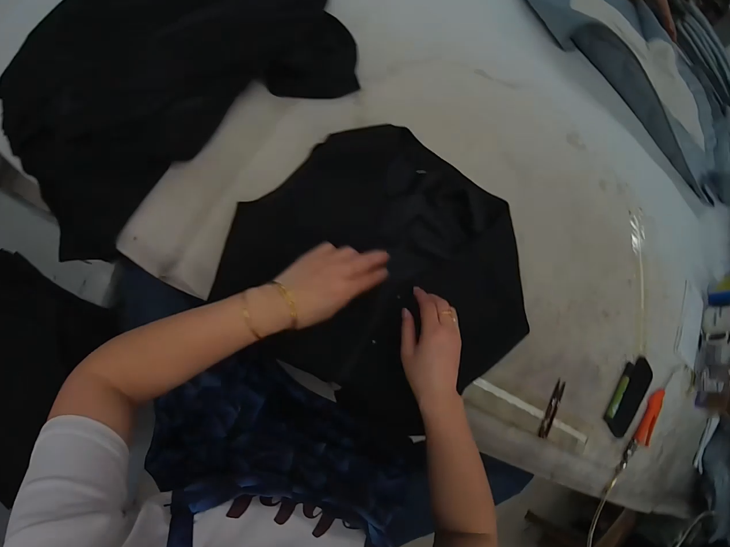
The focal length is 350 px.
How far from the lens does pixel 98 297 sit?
0.47 m

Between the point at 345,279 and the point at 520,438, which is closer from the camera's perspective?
the point at 345,279

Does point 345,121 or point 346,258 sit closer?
point 346,258

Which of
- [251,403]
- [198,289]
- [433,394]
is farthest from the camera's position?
[251,403]

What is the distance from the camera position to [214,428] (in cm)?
41.8

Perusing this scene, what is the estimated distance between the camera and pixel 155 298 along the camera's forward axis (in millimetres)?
494

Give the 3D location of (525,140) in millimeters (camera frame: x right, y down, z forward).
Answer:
(313, -249, 593)

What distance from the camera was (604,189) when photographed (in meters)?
0.62

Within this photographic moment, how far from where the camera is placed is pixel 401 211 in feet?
1.60

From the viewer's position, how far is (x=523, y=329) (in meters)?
0.49

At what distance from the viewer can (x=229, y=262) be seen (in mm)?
428

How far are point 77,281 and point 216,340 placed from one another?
365mm

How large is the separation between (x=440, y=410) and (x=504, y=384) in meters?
0.18

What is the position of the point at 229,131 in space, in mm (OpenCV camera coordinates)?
(-192, -205, 452)

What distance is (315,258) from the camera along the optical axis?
403mm

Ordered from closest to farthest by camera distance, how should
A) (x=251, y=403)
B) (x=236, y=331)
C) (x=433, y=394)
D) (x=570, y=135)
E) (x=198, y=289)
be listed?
(x=236, y=331)
(x=433, y=394)
(x=198, y=289)
(x=251, y=403)
(x=570, y=135)

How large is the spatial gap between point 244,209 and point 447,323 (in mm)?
295

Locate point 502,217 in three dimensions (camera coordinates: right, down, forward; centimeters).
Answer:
(21.4, -8.4, 51.3)

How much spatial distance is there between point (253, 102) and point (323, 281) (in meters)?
0.30

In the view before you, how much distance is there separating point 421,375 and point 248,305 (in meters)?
0.21

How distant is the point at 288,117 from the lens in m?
0.48

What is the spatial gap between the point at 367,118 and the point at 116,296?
1.669 ft

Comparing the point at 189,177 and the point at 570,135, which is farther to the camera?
the point at 570,135
